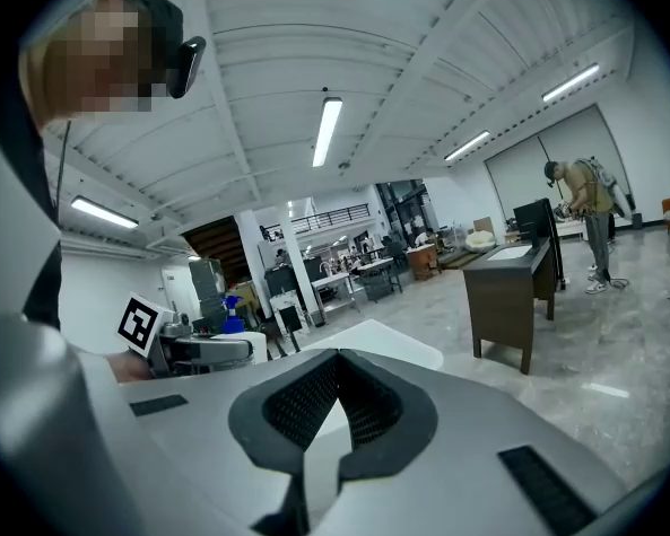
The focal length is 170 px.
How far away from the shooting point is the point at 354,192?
211.60 inches

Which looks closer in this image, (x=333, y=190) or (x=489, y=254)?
(x=489, y=254)

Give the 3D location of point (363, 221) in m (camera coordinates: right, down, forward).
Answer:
(0.913, -1.507, 5.389)

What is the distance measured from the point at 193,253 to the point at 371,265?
5.14 meters

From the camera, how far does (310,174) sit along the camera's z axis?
3.26 m

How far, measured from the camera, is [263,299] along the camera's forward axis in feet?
11.35

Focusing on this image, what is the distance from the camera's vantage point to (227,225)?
144.10 inches

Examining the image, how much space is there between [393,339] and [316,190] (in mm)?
3454

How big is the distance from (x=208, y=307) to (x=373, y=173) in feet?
16.00

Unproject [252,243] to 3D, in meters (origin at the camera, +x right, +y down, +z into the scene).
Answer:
(-2.040, -0.612, 3.979)

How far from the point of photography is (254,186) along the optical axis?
2684 millimetres

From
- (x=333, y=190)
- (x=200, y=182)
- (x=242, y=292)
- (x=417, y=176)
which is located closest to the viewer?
(x=200, y=182)

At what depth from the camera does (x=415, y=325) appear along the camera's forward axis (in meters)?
2.03

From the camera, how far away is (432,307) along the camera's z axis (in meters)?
2.32

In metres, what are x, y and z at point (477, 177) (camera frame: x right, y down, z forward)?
(3.916, -2.496, 3.543)

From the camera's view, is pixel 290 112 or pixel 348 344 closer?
pixel 348 344

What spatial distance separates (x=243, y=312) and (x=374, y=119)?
3.74 meters

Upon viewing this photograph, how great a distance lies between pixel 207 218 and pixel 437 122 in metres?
4.80

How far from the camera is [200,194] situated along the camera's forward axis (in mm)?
2489

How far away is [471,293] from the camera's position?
1029mm

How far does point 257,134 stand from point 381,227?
446.6 centimetres

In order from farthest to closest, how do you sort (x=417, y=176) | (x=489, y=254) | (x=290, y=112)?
1. (x=417, y=176)
2. (x=290, y=112)
3. (x=489, y=254)

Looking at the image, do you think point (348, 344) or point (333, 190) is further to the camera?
point (333, 190)
